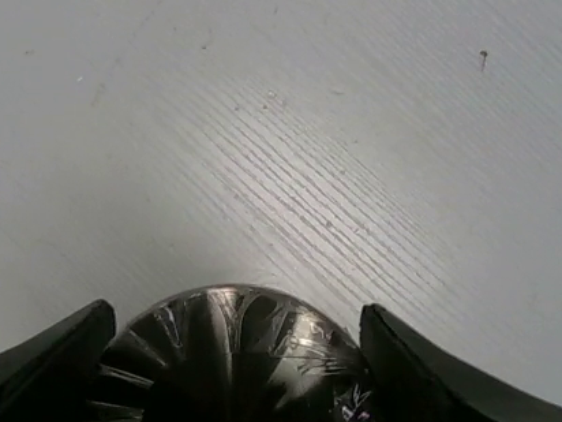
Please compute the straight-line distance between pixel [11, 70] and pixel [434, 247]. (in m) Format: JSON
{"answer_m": 0.230}
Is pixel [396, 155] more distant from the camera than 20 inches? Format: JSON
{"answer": false}
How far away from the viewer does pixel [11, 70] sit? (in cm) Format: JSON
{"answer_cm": 26.9}
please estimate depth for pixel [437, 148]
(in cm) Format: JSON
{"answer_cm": 27.2}
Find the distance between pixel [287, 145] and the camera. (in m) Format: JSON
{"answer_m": 0.270}
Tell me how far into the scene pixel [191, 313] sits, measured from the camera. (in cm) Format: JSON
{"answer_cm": 11.2}
